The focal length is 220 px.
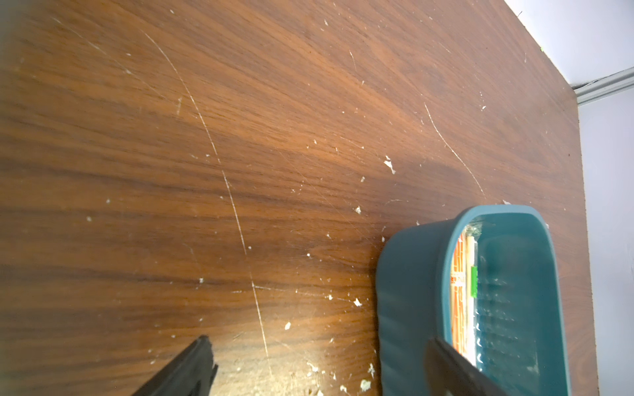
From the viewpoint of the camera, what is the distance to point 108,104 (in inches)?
4.21

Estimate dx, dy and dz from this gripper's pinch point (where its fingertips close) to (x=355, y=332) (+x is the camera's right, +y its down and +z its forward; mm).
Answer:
(28, 32, 70)

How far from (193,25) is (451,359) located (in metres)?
0.197

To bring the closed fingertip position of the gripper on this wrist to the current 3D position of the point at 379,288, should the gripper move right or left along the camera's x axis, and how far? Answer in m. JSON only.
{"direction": "right", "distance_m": 0.045}

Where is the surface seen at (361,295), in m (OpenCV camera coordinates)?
(0.033, 0.059, 0.170)

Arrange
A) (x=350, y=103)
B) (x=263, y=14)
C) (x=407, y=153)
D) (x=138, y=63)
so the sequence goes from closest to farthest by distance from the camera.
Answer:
(x=138, y=63) → (x=263, y=14) → (x=350, y=103) → (x=407, y=153)

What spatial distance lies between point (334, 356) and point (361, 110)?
0.178m

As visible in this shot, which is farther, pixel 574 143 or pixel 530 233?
pixel 574 143

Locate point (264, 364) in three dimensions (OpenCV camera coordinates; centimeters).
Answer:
(-3.2, 8.4, 13.2)

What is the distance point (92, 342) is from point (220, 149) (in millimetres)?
102

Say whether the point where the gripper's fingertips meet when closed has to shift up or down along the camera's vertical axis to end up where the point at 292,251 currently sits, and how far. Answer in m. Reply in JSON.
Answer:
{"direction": "up", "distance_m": 0.026}

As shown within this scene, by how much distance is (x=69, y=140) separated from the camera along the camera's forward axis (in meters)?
0.099

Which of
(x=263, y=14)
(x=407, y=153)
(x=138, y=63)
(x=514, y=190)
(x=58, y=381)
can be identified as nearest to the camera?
(x=58, y=381)

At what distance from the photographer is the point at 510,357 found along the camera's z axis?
0.216 m

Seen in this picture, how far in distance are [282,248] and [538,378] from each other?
0.257m

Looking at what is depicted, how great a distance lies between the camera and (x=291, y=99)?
15.5 cm

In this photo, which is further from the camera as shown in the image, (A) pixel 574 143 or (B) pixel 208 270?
(A) pixel 574 143

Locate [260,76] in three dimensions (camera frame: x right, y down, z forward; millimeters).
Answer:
(-37, -83, 145)

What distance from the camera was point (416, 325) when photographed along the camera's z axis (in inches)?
5.06

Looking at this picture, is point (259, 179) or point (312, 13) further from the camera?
point (312, 13)

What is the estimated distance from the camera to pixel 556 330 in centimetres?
19.3

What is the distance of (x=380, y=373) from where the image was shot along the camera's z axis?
17.4 cm

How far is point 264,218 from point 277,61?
10.2cm

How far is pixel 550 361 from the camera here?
0.194 metres

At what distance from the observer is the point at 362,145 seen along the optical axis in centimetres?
18.4

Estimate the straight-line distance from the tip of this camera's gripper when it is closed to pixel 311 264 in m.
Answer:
0.060

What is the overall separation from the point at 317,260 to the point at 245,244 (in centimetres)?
5.0
